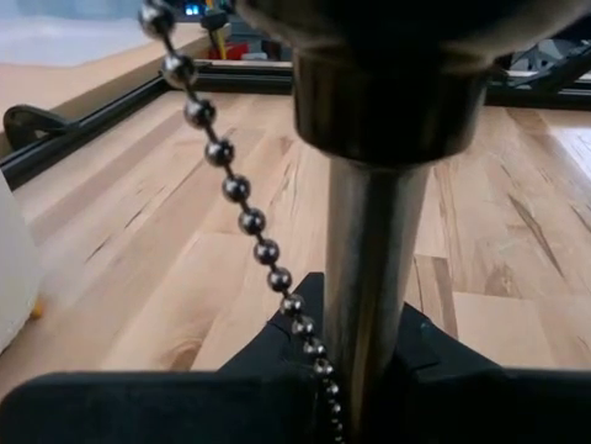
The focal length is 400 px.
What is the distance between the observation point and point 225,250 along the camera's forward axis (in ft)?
0.906

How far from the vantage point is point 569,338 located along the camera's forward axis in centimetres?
20.8

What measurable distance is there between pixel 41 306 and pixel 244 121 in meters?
0.303

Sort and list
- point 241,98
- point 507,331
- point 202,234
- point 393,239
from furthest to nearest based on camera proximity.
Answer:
point 241,98 → point 202,234 → point 507,331 → point 393,239

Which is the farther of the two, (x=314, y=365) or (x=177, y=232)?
(x=177, y=232)

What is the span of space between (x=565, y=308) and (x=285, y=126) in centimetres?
32.8

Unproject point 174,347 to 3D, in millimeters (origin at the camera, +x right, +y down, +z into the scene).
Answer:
(-65, 67, 214)

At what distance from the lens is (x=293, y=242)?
0.282 meters

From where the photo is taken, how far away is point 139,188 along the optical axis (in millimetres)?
344

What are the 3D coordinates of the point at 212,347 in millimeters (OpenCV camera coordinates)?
(-44, 67, 213)

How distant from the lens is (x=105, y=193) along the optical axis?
0.340 m

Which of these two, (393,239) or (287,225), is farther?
(287,225)

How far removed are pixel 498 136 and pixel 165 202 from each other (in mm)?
332

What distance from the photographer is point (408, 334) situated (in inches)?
2.74

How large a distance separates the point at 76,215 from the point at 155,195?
61mm

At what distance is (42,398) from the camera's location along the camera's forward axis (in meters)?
0.036

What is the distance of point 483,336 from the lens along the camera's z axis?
210mm

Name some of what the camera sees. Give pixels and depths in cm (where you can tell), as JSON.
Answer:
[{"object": "bead chain", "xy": [237, 188]}, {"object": "metal lamp stem", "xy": [372, 273], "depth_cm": 5.8}]
